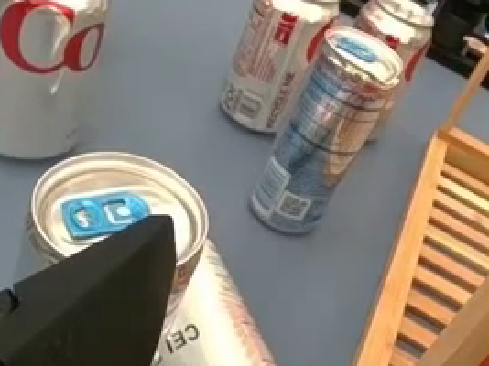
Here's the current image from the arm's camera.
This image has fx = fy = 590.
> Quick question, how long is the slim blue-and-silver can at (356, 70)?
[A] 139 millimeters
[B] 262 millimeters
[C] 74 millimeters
[A] 139 millimeters
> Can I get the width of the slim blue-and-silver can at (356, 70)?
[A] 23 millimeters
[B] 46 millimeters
[B] 46 millimeters
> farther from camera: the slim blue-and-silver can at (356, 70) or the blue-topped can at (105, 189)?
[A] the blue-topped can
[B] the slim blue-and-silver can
[B] the slim blue-and-silver can
